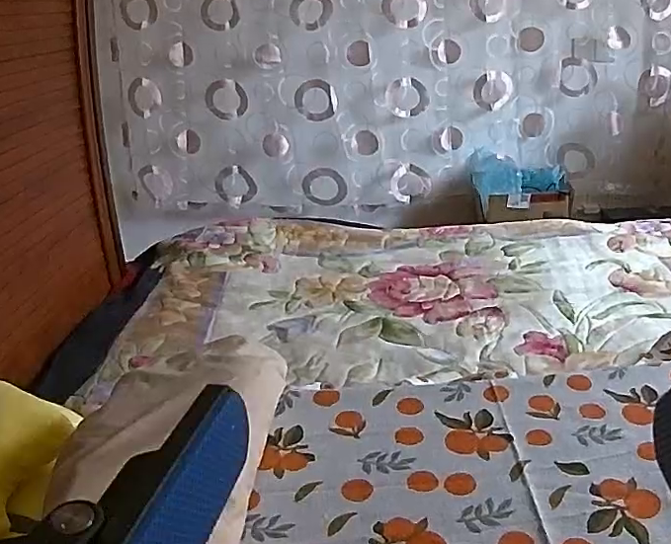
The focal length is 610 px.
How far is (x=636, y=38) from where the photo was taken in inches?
71.45

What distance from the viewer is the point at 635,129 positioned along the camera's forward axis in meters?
1.94

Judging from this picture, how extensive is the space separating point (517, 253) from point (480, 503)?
1.05 metres

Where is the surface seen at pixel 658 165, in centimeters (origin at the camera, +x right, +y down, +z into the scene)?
(116.7, -38.6, 197.6)

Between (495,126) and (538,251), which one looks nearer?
(538,251)

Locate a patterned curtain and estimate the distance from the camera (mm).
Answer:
[406,10], 1859 mm

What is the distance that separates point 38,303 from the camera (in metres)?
0.95

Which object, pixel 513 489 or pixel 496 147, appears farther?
pixel 496 147

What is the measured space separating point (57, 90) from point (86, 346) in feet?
1.49

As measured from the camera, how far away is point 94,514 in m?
0.08

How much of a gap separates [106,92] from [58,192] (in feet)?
3.75

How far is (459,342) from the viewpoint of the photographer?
97.8cm

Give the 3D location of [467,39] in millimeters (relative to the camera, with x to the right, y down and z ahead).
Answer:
(421, -769, 1883)

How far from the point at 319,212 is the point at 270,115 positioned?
14.98 inches

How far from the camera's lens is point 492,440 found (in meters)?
0.37

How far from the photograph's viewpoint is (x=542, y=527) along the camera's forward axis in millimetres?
297

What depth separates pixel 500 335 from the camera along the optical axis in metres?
0.99

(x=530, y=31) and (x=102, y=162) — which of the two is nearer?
(x=102, y=162)
